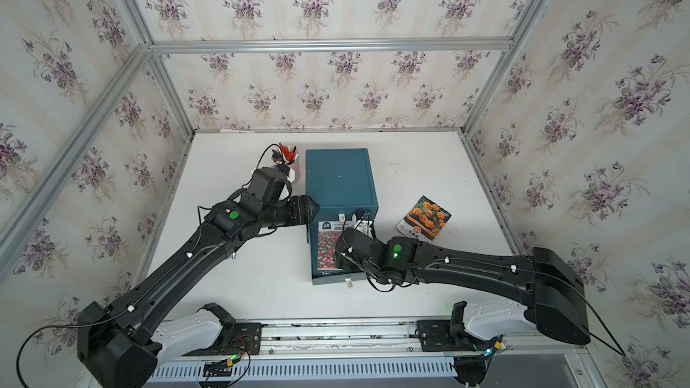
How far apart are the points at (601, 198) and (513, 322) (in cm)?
43.3
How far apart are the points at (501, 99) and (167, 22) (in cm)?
116.7
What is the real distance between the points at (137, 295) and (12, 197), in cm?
36.6
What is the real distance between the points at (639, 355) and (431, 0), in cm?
99.7
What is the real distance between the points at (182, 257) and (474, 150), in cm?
117.9
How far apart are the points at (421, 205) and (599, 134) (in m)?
0.49
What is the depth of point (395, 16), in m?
0.93
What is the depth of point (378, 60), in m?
1.04
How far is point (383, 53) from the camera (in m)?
1.02
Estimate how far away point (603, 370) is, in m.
0.71
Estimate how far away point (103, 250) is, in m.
0.78
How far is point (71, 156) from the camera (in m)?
0.64
